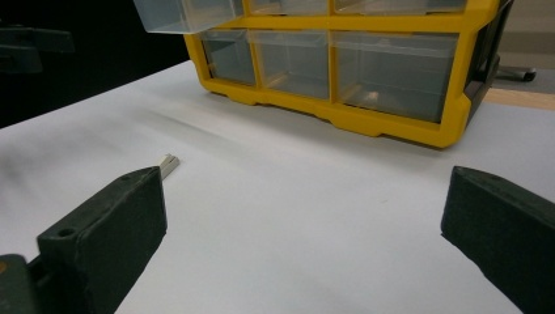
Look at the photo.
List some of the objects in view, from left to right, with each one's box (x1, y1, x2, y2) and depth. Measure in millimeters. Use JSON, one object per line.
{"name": "small metallic object", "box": [0, 166, 168, 314], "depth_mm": 72}
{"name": "small metallic object", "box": [158, 154, 179, 179], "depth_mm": 306}
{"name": "yellow drawer organizer", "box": [185, 0, 513, 148], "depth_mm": 260}
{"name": "small metallic object", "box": [441, 167, 555, 314], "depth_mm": 86}
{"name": "small metallic object", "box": [499, 65, 537, 82], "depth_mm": 1644}

